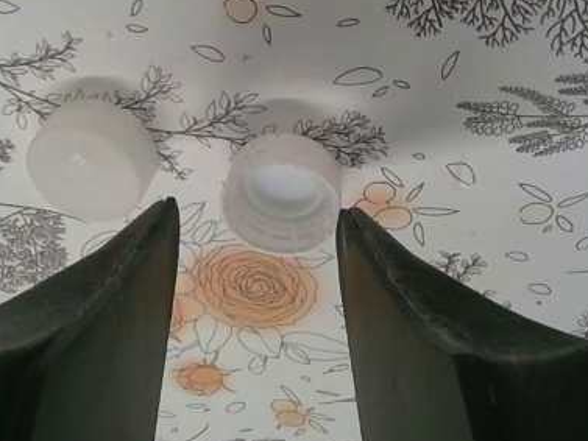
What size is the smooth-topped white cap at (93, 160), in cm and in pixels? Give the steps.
Actual size ≈ 3.1 cm
Edges: (42, 126), (143, 193)
Apparent size = √((143 - 42)² + (193 - 126)²) = 121 px
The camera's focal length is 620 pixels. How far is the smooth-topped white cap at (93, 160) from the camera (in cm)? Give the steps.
Distance from the camera = focal length × actual size / apparent size = 620 × 3.1 / 121 = 15.9 cm
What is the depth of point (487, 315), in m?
0.081
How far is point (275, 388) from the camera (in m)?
0.222
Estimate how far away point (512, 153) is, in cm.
15.2
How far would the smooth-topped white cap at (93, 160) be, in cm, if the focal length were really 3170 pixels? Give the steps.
Distance from the camera = focal length × actual size / apparent size = 3170 × 3.1 / 121 = 81.2 cm
